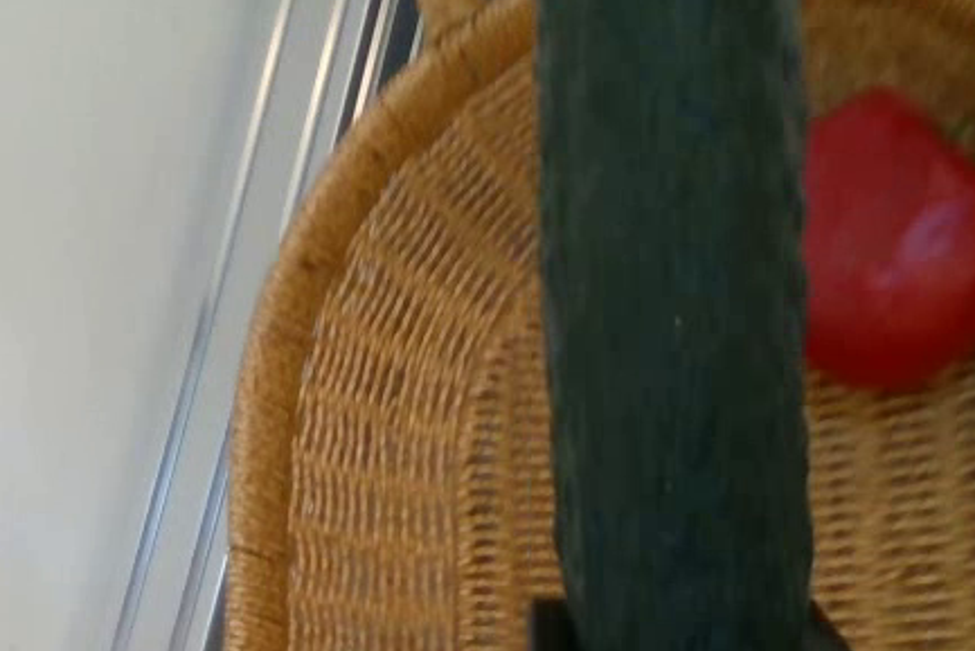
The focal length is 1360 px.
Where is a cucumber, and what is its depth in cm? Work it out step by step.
Position in the image: (672, 70)
Edges: (550, 394), (802, 387)
Span in pixels = √((802 - 550)² + (394 - 387)²) = 252 px
Real span ≈ 2.7 cm
Distance from the camera = focal length × real span / span in pixels = 1360 × 2.7 / 252 = 14.6 cm
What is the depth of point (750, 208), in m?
0.14
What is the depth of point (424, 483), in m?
0.46
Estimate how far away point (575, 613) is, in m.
0.15
